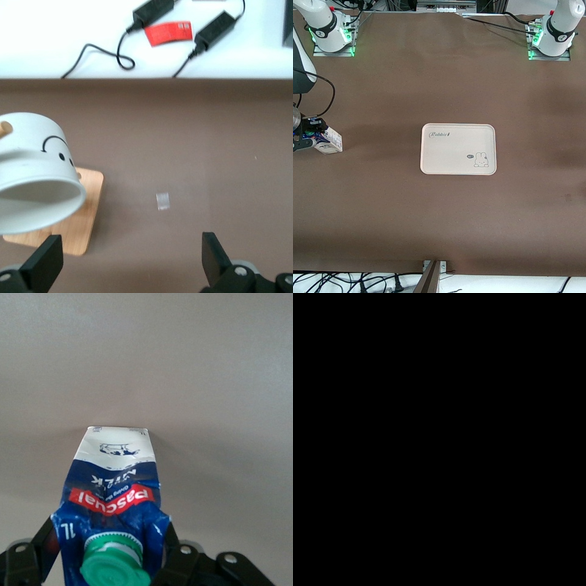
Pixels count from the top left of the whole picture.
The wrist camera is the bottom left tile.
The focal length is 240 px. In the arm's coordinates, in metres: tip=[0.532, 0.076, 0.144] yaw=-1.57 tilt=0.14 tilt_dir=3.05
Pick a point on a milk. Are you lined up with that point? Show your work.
Milk: at (111, 494)
Spot straight below the gripper: (111, 526)
Offset right in the picture ≈ 0.001 m
Offset up in the picture ≈ 0.025 m
Picture right, in the arm's axes = (cos(yaw), sin(yaw)) = (cos(-1.57), sin(-1.57)) = (0.001, -1.000)
Picture up, in the arm's axes = (-sin(yaw), cos(yaw)) = (1.000, 0.001)
Move = offset right · picture right + offset up · picture up = 0.001 · (0.001, -1.000) + 0.025 · (1.000, 0.001) = (0.025, -0.001) m
New position = tip + move = (0.532, 0.076) + (0.025, -0.001) = (0.557, 0.075) m
Length of the move = √(0.025² + (-0.001)²) = 0.025 m
Lined up (within 0.02 m)? 0.025 ≥ 0.02, so no
